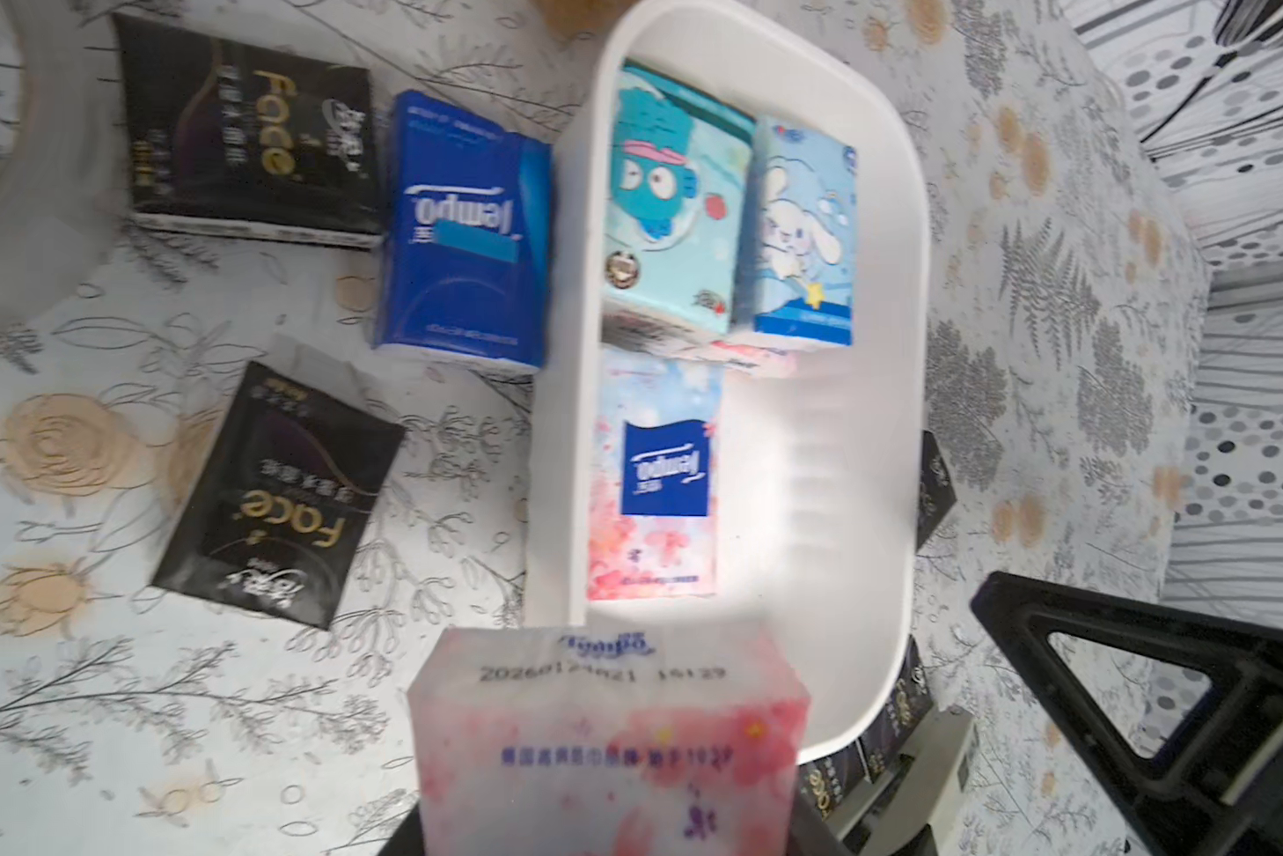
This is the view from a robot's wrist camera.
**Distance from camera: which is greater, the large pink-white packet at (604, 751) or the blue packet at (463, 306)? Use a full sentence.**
As for the large pink-white packet at (604, 751) and the blue packet at (463, 306), the farther away is the blue packet.

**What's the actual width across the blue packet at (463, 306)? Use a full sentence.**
The blue packet at (463, 306) is roughly 5.0 cm across.

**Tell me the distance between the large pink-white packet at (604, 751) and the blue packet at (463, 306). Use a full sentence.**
Measured in 3D, the distance from the large pink-white packet at (604, 751) to the blue packet at (463, 306) is 15.1 cm.

